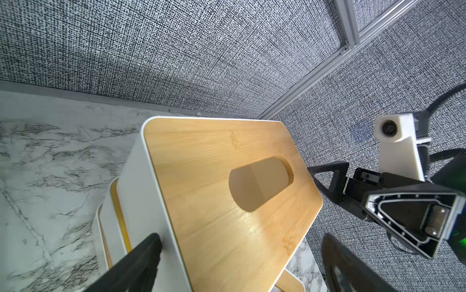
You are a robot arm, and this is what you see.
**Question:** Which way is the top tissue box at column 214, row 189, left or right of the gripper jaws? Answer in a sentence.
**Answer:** Horizontally, the top tissue box at column 214, row 189 is offset from the gripper to the left.

